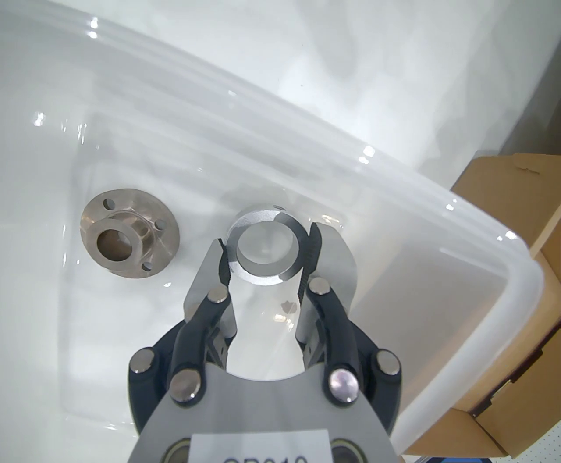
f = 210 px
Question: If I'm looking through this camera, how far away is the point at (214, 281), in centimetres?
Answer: about 9.3 centimetres

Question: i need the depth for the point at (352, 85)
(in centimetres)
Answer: about 12.0 centimetres

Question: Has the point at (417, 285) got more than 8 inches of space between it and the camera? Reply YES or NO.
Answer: NO

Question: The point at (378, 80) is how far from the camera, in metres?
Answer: about 0.120 metres

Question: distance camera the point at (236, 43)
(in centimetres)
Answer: about 10.6 centimetres

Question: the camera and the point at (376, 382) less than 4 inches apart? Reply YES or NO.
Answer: YES

